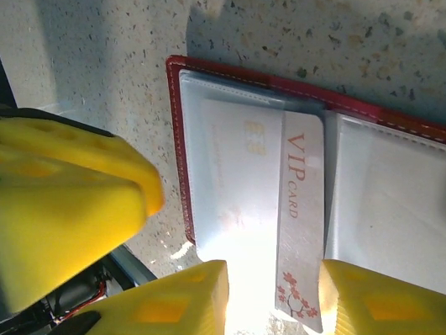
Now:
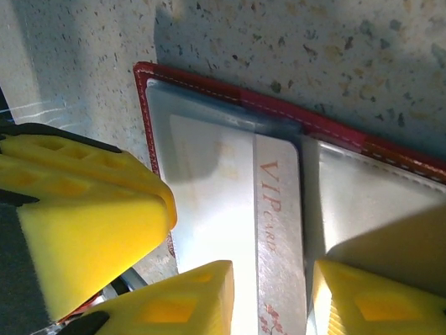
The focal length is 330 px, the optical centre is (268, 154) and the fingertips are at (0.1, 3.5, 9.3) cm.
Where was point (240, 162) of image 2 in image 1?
[268, 138]
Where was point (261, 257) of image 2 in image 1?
[283, 226]
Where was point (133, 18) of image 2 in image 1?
[167, 16]
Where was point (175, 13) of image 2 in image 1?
[209, 11]
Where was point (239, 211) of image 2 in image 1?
[265, 184]
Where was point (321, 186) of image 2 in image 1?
[342, 155]
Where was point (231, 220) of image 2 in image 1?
[256, 192]
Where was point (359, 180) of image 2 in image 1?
[375, 146]
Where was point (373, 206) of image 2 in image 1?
[387, 169]
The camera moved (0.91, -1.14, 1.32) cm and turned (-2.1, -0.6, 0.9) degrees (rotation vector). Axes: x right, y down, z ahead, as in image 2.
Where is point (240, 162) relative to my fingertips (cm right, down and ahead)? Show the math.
Match in image 1: (268, 138)
Lens distortion: small
With the camera's turn undone = (268, 138) rotated by (2.1, 0.6, -0.9) degrees = (271, 126)
Disparity in y = 126 − 162 = -36 px
Pixels from centre = 126 − 154 = -28 px
Depth = (focal length × move down − pixels from centre × move ahead) ÷ disparity = (330 × (-1.14) − (-28) × 1.32) ÷ (-36) = (-376.2 − (-36.96)) ÷ (-36) = -339.24 ÷ (-36) = 9.4 cm
Right of the camera = (x − centre x) × depth ÷ focal length = (240 − 268) × 9.4 ÷ 330 = -0.8 cm
Down from the camera = (y − centre y) × depth ÷ focal length = (162 − 154) × 9.4 ÷ 330 = 0.2 cm
From the fingertips = (right, down, depth) − fingertips = (-0.8, 0.2, 9.4) − (0.1, 3.5, 9.3) = (-0.9, -3.3, 0.1) cm
If I closed now, would that point be between the fingertips? no
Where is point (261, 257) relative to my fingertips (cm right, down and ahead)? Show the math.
Match in image 1: (283, 226)
Lens distortion: small
With the camera's turn undone = (283, 226) rotated by (2.1, 0.6, -0.9) degrees = (287, 213)
Disparity in y = 213 − 257 = -44 px
Pixels from centre = 213 − 154 = 59 px
Depth = (focal length × move down − pixels from centre × move ahead) ÷ disparity = (330 × (-1.14) − 59 × 1.32) ÷ (-44) = (-376.2 − 77.88) ÷ (-44) = -454.08 ÷ (-44) = 10.3 cm
Right of the camera = (x − centre x) × depth ÷ focal length = (261 − 268) × 10.3 ÷ 330 = -0.2 cm
Down from the camera = (y − centre y) × depth ÷ focal length = (257 − 154) × 10.3 ÷ 330 = 3.2 cm
From the fingertips = (right, down, depth) − fingertips = (-0.2, 3.2, 10.3) − (0.1, 3.5, 9.3) = (-0.3, -0.3, 1.0) cm
If I closed now, would that point be between the fingertips? maybe
